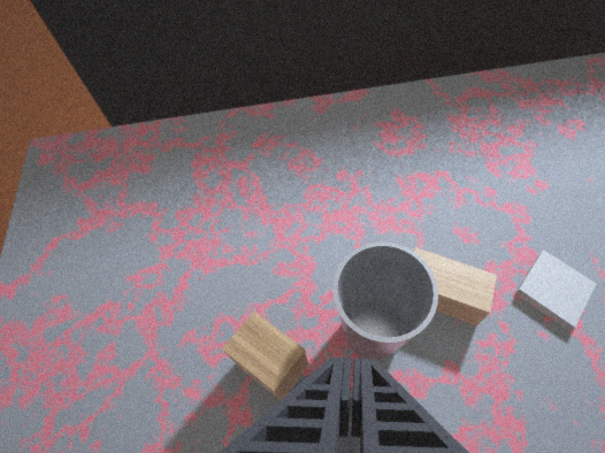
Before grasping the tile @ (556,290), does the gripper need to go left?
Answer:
no
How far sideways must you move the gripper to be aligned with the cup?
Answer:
2.3 centimetres right
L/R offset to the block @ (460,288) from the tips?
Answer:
8.3 centimetres right
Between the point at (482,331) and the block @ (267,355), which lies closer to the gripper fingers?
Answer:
the block @ (267,355)
